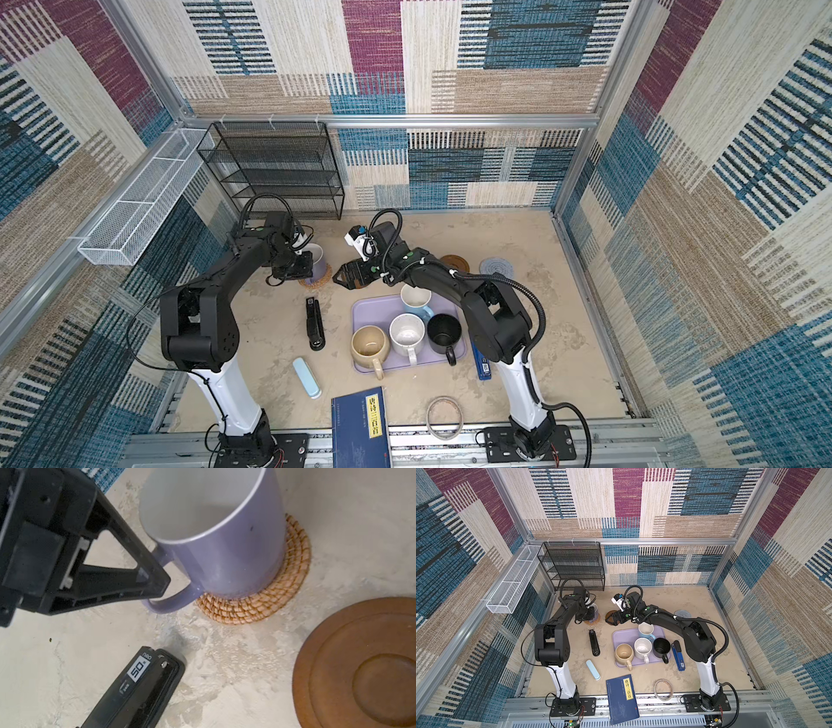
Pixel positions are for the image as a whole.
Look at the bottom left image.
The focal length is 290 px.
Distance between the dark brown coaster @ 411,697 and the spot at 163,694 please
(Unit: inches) It comes to 6.8in.
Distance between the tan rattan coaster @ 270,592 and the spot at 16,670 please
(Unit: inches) It comes to 13.8in.
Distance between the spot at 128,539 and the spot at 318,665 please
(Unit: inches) It comes to 5.7in.
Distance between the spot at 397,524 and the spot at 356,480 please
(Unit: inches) It comes to 2.1in.
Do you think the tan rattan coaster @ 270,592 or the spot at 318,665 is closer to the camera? The spot at 318,665 is in front.
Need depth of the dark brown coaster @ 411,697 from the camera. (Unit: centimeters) Approximately 18.2cm.
